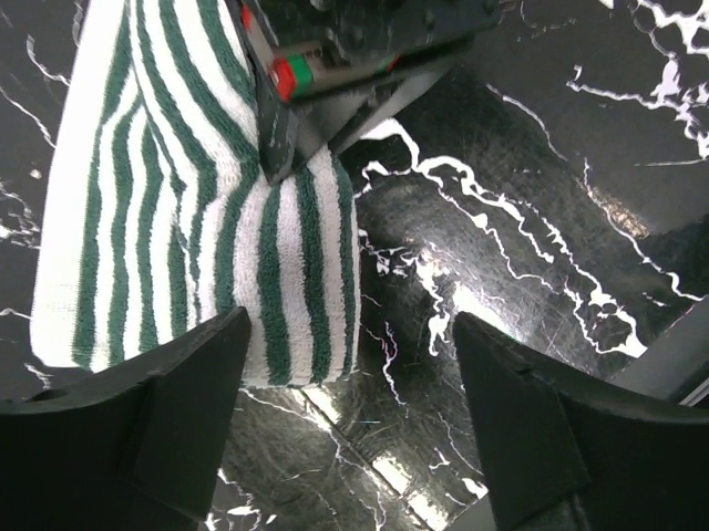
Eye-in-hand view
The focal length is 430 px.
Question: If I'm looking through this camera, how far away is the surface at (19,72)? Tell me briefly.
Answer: 9.3 in from the camera.

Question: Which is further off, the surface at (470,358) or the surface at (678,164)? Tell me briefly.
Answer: I think the surface at (678,164).

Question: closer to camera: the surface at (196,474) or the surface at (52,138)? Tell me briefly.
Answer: the surface at (196,474)

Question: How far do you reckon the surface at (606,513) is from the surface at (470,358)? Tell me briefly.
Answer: 2.7 in or so.

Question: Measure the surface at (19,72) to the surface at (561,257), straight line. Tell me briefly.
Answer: Roughly 12.0 in.

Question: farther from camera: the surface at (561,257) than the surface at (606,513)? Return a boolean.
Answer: true

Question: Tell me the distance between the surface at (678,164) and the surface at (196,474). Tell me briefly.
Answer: It's about 9.6 in.

